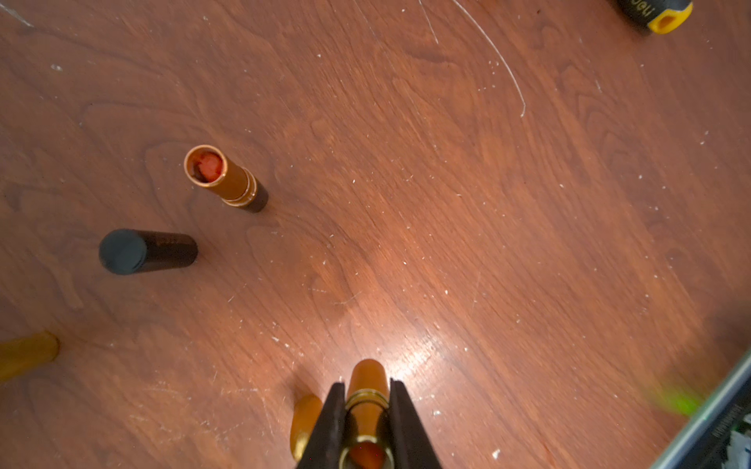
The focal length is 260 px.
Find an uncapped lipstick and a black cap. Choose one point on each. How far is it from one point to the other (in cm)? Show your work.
Uncapped lipstick: pixel (224, 179), depth ≈ 11.5 cm
Black cap: pixel (141, 251), depth ≈ 12.4 cm
Offset in the image plane ≈ 5.4 cm
Depth offset = 12.4 − 11.5 = 0.9 cm
Total distance = √(offset in the image plane² + depth offset²) = √(5.4² + 0.9²) = 5.5 cm
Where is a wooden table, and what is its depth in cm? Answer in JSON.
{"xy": [487, 243], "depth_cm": 19.7}
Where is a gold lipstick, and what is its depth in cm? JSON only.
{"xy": [367, 371], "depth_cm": 9.4}
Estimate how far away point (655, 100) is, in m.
0.220
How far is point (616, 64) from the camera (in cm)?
21.4
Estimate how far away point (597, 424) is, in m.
0.208
